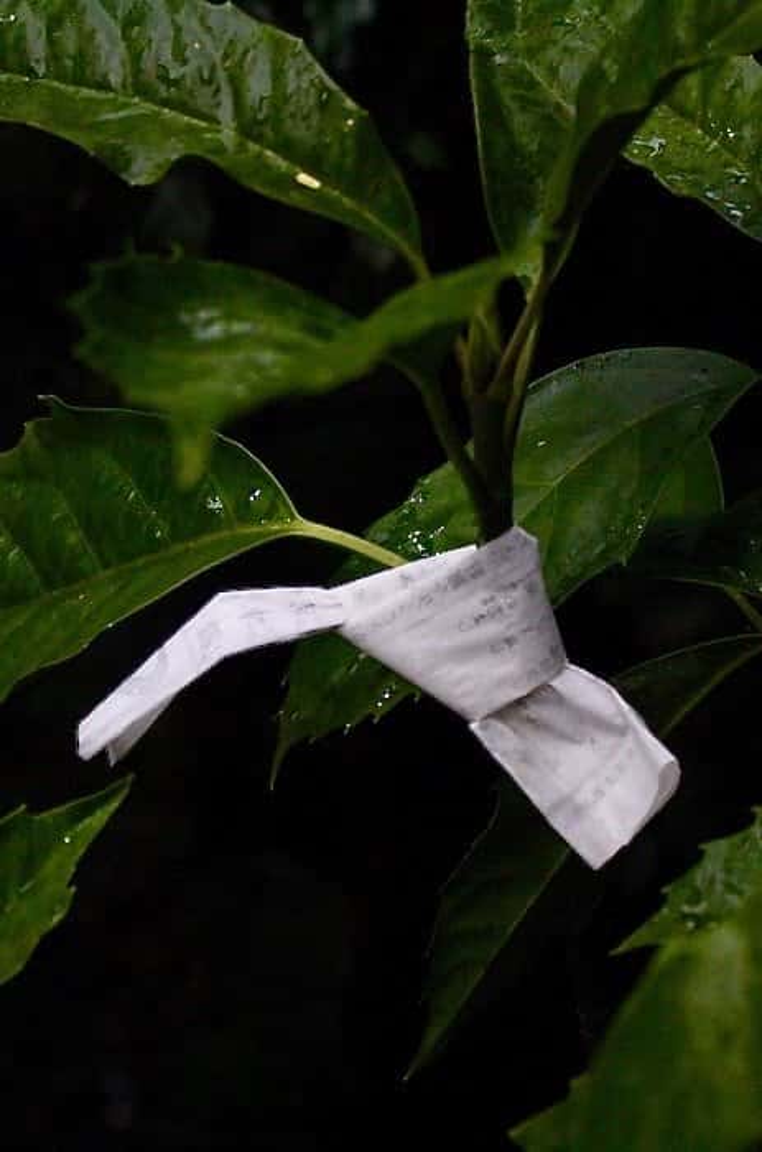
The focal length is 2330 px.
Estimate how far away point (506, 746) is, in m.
0.45
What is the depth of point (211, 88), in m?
0.47
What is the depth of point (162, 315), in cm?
37.9
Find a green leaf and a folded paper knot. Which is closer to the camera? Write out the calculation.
Green leaf: at (250, 333), depth ≈ 38.1 cm
Folded paper knot: at (459, 667), depth ≈ 44.9 cm
Comparison: 38.1 < 44.9
Closer to the camera: green leaf
